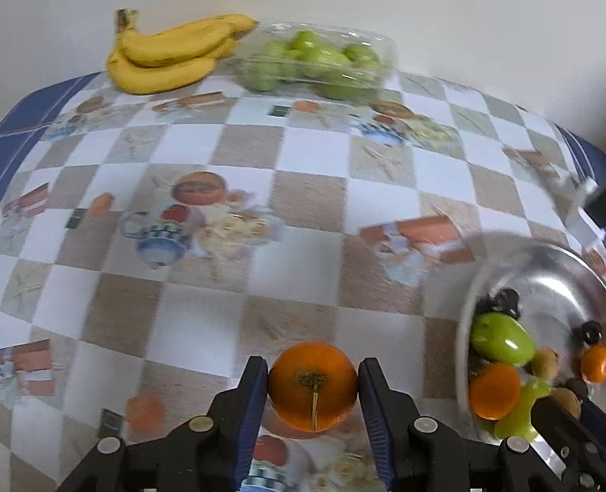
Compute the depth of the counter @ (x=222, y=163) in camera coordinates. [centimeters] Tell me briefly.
The counter @ (x=222, y=163) sits about 29.0 cm away.
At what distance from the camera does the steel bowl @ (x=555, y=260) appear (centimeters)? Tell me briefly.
The steel bowl @ (x=555, y=260) sits about 22.5 cm away.
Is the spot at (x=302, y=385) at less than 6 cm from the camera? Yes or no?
No
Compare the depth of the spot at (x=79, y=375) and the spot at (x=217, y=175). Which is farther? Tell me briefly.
The spot at (x=217, y=175) is farther.
